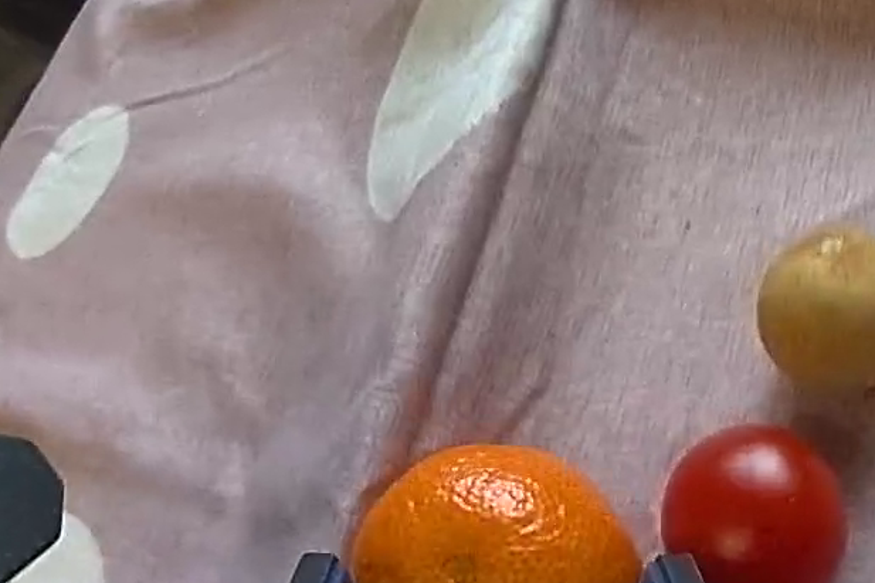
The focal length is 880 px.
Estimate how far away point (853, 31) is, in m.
0.17
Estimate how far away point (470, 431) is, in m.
0.16
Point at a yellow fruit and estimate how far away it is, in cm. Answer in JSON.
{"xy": [834, 309], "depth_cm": 13.0}
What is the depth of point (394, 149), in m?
0.21
